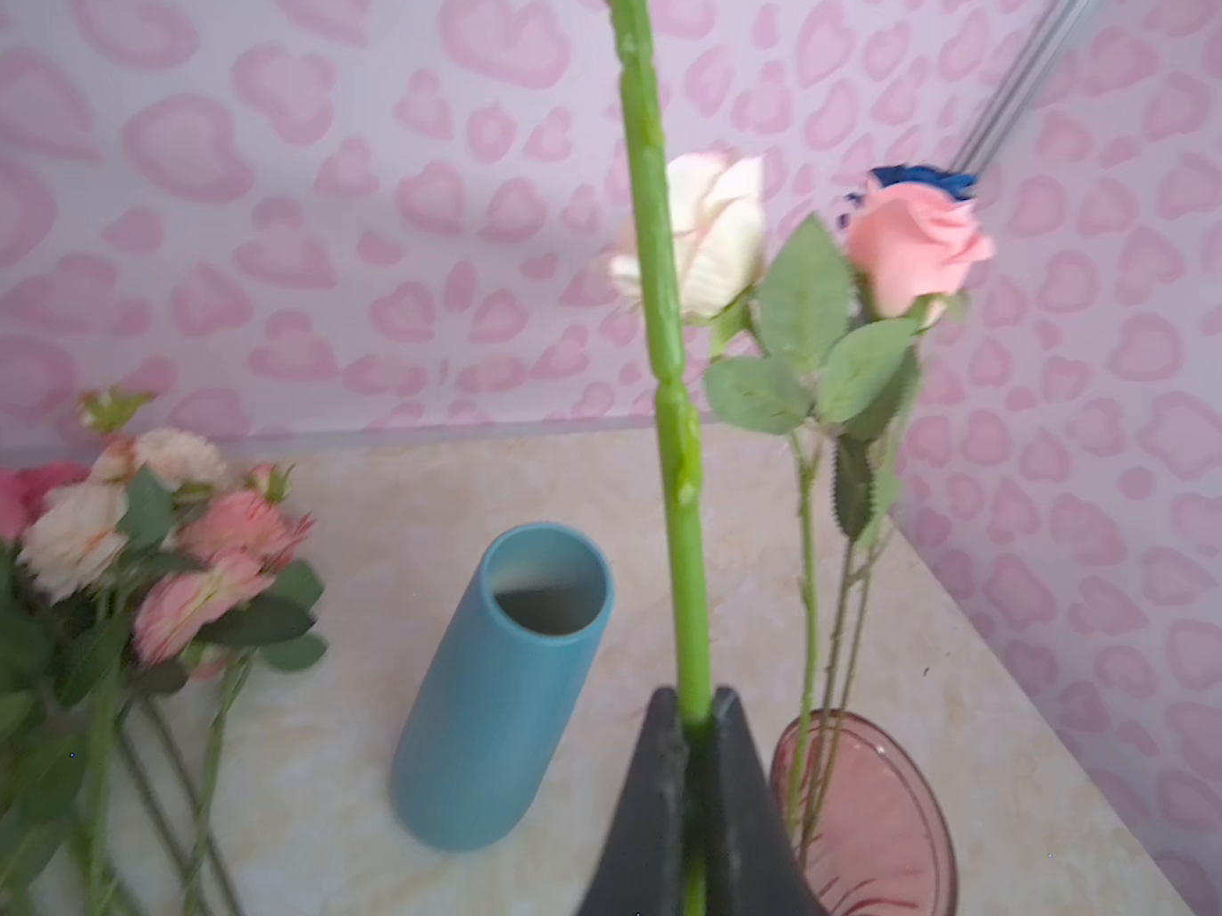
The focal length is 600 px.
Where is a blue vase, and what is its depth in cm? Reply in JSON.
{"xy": [513, 657], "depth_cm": 28.5}
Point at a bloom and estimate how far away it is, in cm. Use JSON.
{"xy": [73, 542], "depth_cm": 36.7}
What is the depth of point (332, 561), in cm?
49.3
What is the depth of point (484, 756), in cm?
32.5
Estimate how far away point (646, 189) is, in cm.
7.5
